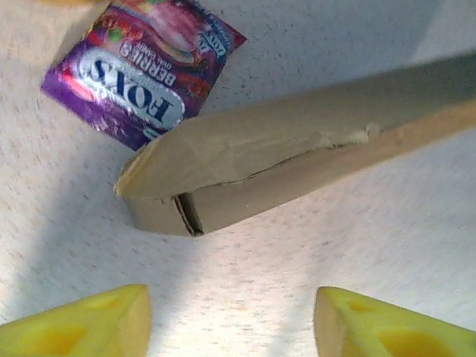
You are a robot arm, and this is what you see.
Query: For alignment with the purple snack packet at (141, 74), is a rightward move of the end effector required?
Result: Nope
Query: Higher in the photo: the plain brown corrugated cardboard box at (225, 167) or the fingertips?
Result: The plain brown corrugated cardboard box at (225, 167)
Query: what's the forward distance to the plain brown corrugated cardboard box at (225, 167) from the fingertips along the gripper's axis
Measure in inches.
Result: 3.1 inches
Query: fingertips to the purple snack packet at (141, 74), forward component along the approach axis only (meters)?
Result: 0.256 meters
